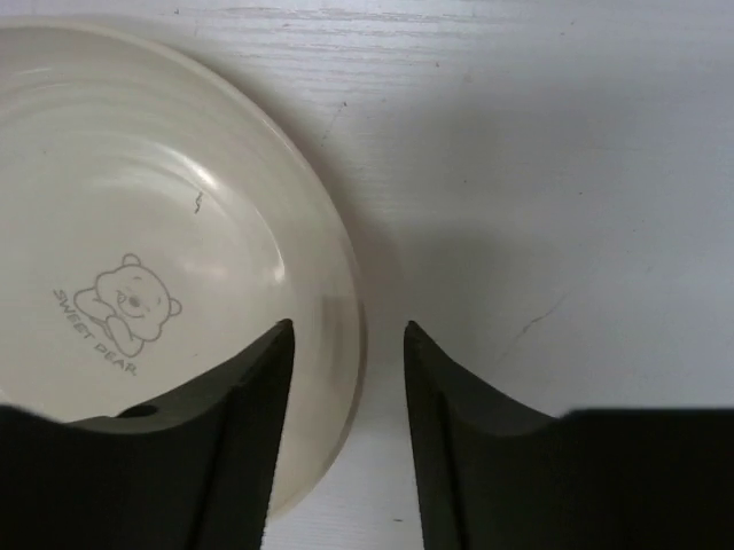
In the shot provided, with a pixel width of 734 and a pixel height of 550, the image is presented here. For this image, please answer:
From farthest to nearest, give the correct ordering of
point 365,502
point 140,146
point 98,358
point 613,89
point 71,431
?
point 365,502 > point 98,358 > point 140,146 > point 613,89 > point 71,431

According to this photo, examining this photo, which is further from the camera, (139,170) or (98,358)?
(98,358)

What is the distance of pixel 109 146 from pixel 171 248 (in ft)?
0.140

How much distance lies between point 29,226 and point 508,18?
0.193 metres

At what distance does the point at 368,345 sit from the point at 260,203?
71mm

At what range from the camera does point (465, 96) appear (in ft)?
0.473

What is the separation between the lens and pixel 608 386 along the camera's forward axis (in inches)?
7.13

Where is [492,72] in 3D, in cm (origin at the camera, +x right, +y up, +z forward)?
(3.9, 6.6, 14.0)

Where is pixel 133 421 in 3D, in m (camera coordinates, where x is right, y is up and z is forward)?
(-0.036, -0.022, 0.069)

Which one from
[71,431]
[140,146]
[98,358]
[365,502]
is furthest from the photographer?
[365,502]

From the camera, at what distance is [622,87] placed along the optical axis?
0.138 metres

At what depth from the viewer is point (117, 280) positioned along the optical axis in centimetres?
18.0

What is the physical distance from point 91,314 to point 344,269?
10.7 centimetres

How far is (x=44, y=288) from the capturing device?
0.181 m

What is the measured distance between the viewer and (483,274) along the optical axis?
168 mm

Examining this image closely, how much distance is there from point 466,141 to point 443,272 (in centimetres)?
4.8

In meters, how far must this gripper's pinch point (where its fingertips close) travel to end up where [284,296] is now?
0.041

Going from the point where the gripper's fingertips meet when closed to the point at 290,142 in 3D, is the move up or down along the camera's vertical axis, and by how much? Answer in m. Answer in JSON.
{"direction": "up", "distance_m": 0.065}

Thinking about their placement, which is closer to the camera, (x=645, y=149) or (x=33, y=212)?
(x=645, y=149)

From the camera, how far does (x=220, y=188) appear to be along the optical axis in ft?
0.536

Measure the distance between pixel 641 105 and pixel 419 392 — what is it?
113 mm

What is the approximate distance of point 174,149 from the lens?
0.529 feet

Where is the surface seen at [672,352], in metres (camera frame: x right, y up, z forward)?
(0.118, -0.027, 0.172)

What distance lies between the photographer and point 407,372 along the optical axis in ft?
0.475

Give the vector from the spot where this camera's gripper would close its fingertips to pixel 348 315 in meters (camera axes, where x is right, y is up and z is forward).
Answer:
(-0.001, 0.003, 0.025)

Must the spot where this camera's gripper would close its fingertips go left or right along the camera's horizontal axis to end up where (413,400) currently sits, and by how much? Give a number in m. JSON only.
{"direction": "right", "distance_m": 0.019}

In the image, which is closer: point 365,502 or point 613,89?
point 613,89
